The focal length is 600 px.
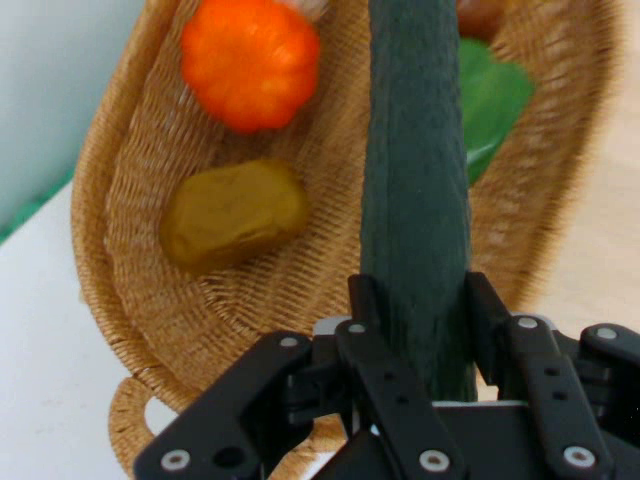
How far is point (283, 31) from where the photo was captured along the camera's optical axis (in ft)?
1.137

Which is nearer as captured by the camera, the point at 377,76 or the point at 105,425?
the point at 377,76

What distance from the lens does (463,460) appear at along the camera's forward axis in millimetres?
93

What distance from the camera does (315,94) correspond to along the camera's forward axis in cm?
40.5

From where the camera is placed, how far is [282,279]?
398mm

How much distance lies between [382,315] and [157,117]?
0.251 meters

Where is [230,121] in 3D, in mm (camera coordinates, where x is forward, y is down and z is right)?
(368, -72, -55)

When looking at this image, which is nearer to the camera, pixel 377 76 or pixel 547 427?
pixel 547 427

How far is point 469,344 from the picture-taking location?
0.584 feet

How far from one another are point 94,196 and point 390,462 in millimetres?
295

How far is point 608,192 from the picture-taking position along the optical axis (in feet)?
1.279

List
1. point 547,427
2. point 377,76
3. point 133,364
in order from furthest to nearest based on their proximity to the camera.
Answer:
point 133,364 → point 377,76 → point 547,427

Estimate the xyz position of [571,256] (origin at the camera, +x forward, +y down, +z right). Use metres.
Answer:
(0.388, 0.011, 0.160)

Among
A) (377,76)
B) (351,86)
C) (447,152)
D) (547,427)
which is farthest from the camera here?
(351,86)

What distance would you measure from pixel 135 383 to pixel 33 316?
14.8 centimetres

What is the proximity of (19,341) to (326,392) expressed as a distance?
352 millimetres

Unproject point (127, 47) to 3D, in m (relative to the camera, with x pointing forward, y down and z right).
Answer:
(0.347, -0.109, -0.110)

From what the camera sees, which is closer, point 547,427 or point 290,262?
point 547,427

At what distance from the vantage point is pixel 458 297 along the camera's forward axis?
0.181m

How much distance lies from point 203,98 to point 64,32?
117 millimetres

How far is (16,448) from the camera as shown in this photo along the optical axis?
1.362 feet

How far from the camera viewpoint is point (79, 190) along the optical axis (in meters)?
0.341

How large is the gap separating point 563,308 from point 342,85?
0.203 metres
